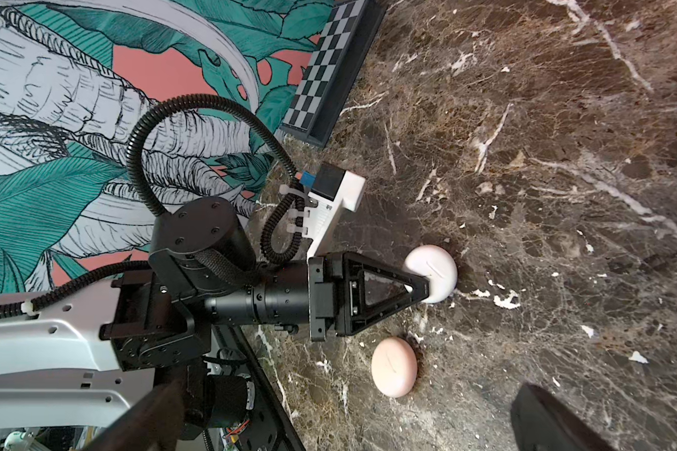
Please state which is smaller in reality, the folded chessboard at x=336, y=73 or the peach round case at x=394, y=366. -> the peach round case
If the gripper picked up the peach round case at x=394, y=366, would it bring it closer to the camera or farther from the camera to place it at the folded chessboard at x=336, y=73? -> farther
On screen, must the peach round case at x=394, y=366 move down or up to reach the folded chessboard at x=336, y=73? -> up
